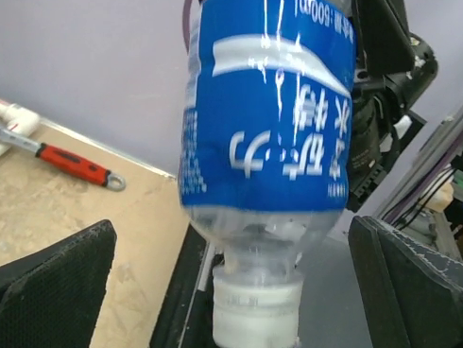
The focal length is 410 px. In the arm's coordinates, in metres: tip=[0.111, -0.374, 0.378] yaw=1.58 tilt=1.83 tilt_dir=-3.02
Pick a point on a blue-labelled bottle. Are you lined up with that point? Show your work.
Blue-labelled bottle: at (264, 182)
Where the gripper would land if lowered vertically: (239, 223)
Gap right in the picture ≈ -0.003 m
Gap up in the picture ≈ -0.015 m, ignoring height (the point only appears above the landing spot because of the viewpoint)
Picture right, in the arm's axes = (cos(yaw), sin(yaw)) = (cos(1.58), sin(1.58)) = (-0.009, 1.000)
Picture up, in the arm's axes = (-sin(yaw), cos(yaw)) = (-1.000, -0.009)
Move = gap right × picture right + gap up × picture up = -0.003 × (-0.009, 1.000) + (-0.015) × (-1.000, -0.009) = (0.015, -0.003) m
Target = tip + move = (0.111, -0.374) + (0.015, -0.003) = (0.126, -0.377) m
Distance to move = √(0.015² + (-0.003)²) = 0.015 m
Lined up (within 0.02 m)? 0.015 < 0.02, so yes
